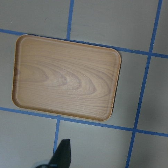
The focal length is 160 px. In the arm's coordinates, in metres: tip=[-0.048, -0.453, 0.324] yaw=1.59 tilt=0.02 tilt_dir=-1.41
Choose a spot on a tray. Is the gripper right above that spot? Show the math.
Tray: at (66, 76)
Spot straight below the gripper: (113, 90)
Error right in the image ≈ -0.142 m
Error up in the image ≈ 0.045 m
Image right, in the arm's axes = (cos(yaw), sin(yaw)) = (cos(1.59), sin(1.59)) = (-0.019, 1.000)
Image up, in the arm's axes = (-sin(yaw), cos(yaw)) = (-1.000, -0.019)
Move = error right · image right + error up · image up = -0.142 · (-0.019, 1.000) + 0.045 · (-1.000, -0.019) = (-0.042, -0.143) m
Target = tip + move = (-0.048, -0.453) + (-0.042, -0.143) = (-0.090, -0.596) m
Length of the move = √((-0.042)² + (-0.143)²) = 0.149 m
Lined up (within 0.02 m)? 0.149 ≥ 0.02, so no
